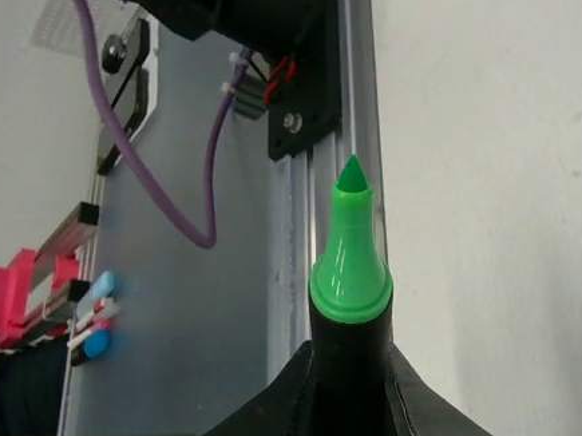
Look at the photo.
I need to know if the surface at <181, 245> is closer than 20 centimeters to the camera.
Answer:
No
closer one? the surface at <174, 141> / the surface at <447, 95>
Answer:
The surface at <447, 95>
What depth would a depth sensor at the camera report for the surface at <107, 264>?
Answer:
68.7 centimeters
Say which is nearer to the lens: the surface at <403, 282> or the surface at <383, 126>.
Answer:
The surface at <403, 282>
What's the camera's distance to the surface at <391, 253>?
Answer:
27.4 centimeters
